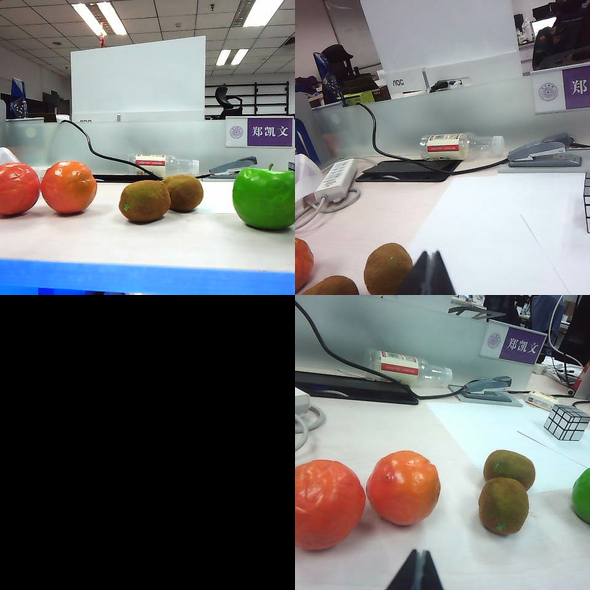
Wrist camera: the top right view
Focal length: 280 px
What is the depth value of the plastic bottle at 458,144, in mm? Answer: I'd estimate 641 mm.
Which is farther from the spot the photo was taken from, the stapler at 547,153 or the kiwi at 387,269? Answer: The stapler is the more distant one.
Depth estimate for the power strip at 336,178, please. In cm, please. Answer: Somewhere near 66.1 cm.
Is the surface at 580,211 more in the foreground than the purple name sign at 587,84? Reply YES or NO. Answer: YES
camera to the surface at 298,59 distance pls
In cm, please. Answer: The surface at 298,59 sits about 425.7 cm away.
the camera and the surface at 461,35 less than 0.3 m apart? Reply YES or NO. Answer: NO
